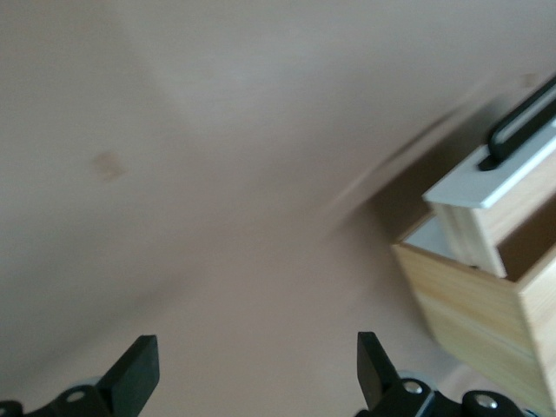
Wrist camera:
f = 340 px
Query: I need to know if pixel <482, 202> is closer than 200 mm to the camera. Yes or no?
Result: no
Query: Between pixel <181, 198> and pixel <391, 348>, which is at greater depth?
Result: pixel <391, 348>
Query: Judge whether pixel <178, 396> lies more than 1000 mm away from the camera. Yes or no?
Result: no
Query: Let me know the depth of pixel <443, 43>.
Result: 505 mm
Query: Which is closer to where the photo was taken from, pixel <523, 17> or pixel <334, 51>?
Result: pixel <334, 51>
Query: Straight-line distance, pixel <482, 202> to pixel <443, 43>?
Result: 305 mm
